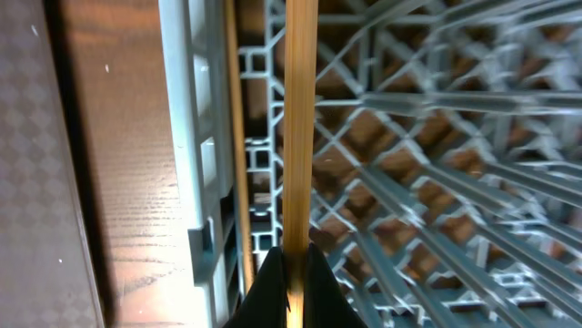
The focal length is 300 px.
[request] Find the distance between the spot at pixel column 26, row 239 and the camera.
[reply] The spot at pixel column 26, row 239 sits about 23.4 centimeters away.
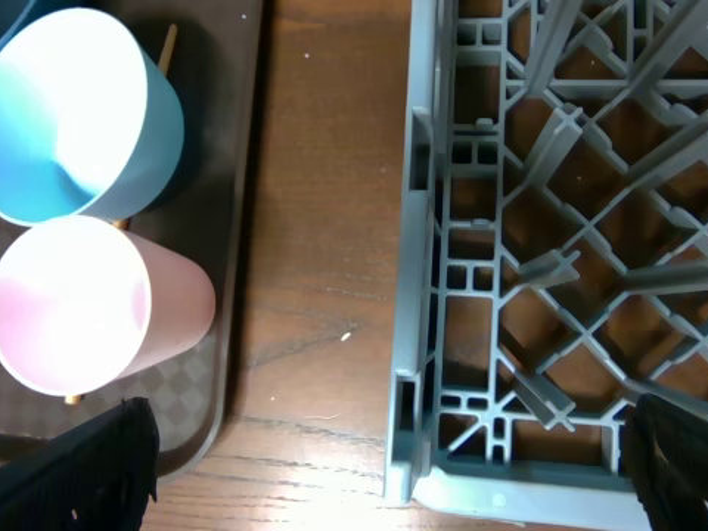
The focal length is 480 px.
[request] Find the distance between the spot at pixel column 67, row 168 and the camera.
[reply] The spot at pixel column 67, row 168 sits about 30.7 centimeters away.
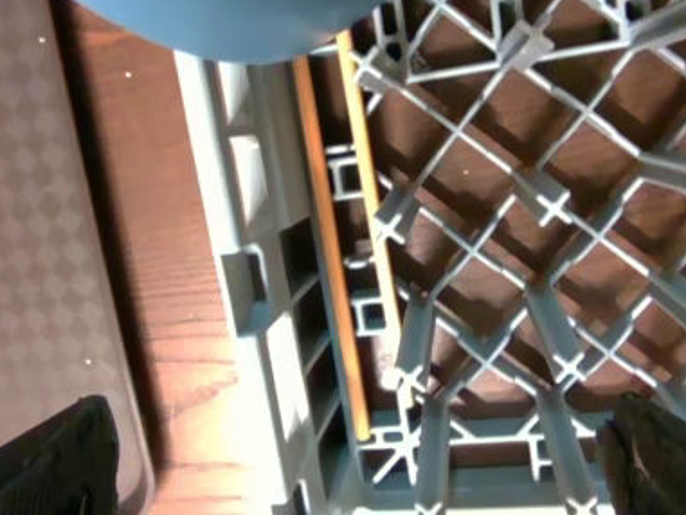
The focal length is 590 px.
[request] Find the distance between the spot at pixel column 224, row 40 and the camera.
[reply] The spot at pixel column 224, row 40 sits about 14.6 centimeters away.
